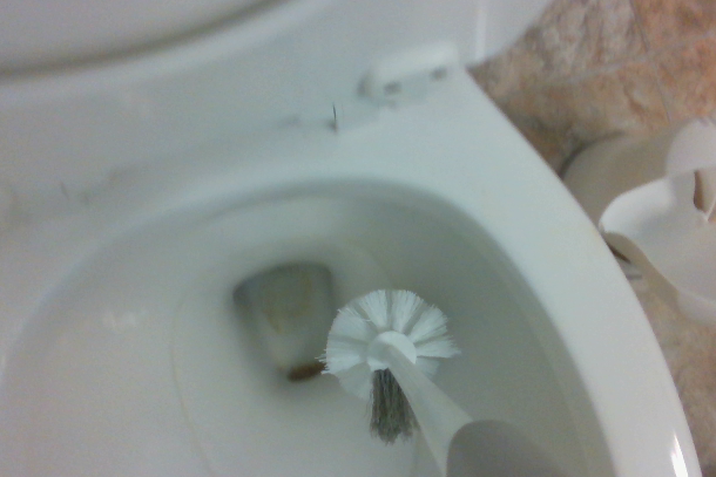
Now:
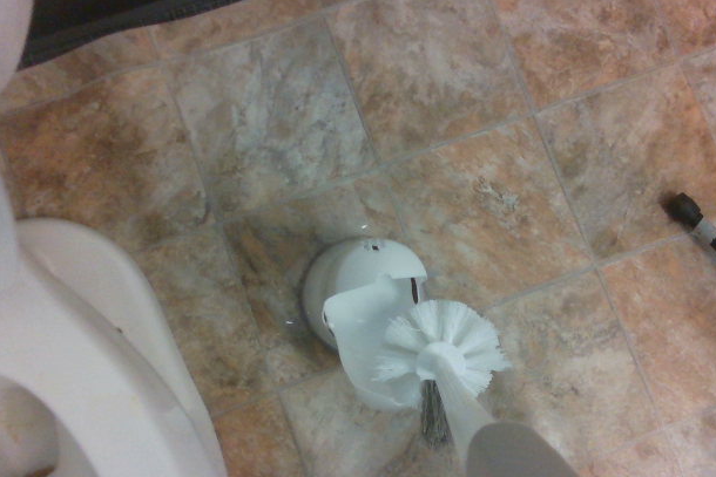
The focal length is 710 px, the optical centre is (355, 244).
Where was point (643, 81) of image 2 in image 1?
out of view
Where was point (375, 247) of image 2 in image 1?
[715, 123]
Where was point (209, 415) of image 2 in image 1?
hidden
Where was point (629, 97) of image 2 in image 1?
out of view
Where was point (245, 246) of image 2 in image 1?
hidden
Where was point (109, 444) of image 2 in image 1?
[575, 286]
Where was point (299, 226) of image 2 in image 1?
[556, 118]
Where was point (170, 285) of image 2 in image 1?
hidden
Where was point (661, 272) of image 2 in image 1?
out of view
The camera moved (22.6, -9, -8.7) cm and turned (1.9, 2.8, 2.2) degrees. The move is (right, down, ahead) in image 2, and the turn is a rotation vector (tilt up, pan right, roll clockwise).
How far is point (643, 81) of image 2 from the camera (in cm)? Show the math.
In image 1: out of view, so can't triangulate
Estimated depth ≈ 88.0 cm
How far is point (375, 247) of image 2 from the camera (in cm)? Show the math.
In image 1: (715, 123)
Lens distortion: small
Corrected for the turn = (715, 123) rotated by (-1.9, -2.8, -2.2) degrees = (666, 137)
Parallax in x = 666 - 375 = 291 px
Pixels from centre = 666 - 355 = 311 px
Depth = (focal length · move right - pixels from centre · move ahead) / parallax = (710 · 22.6 - 311 · (-8.7)) / 291 = (16046 - (-2705.7)) / 291 = 18751.7 / 291 = 64.4 cm
